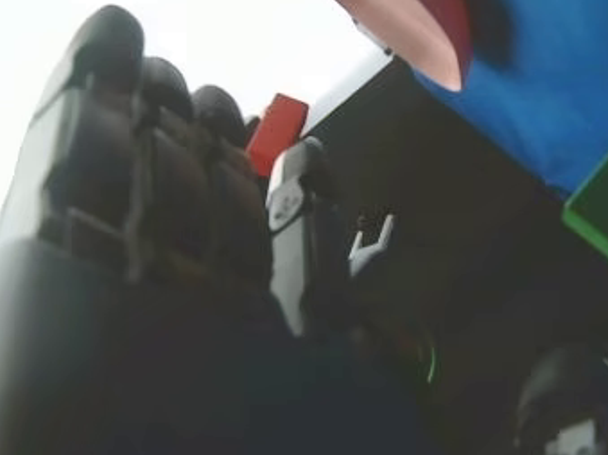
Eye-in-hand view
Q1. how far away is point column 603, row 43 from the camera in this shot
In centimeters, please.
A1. 18.9 centimeters

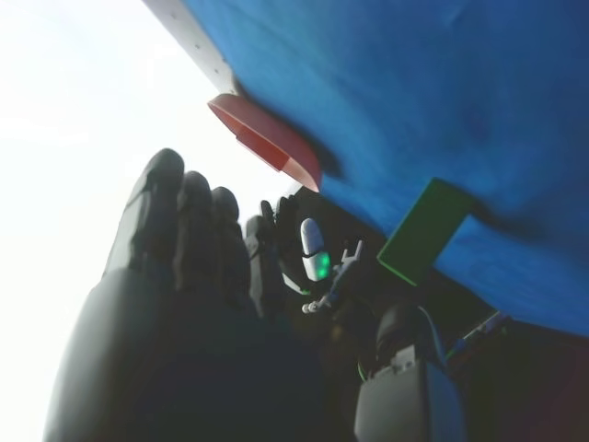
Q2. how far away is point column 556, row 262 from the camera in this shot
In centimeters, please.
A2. 17.0 centimeters

